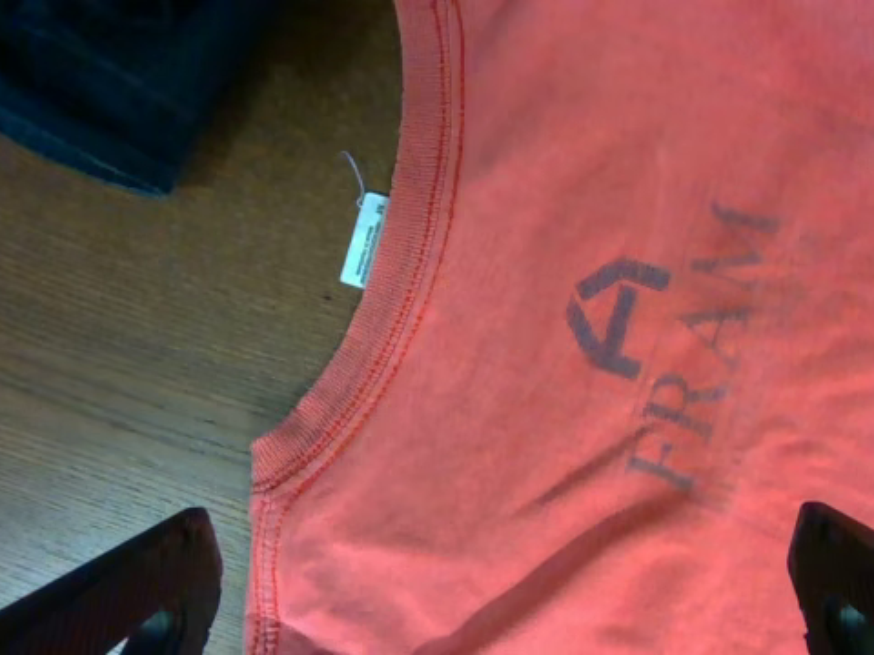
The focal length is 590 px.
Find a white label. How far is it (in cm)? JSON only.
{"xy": [372, 215], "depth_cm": 20.3}
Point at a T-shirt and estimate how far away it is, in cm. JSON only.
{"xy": [723, 310], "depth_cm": 19.3}
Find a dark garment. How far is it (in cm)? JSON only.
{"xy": [93, 75], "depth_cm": 17.7}
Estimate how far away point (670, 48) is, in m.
0.19
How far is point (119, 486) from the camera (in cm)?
21.3
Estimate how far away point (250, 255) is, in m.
0.21
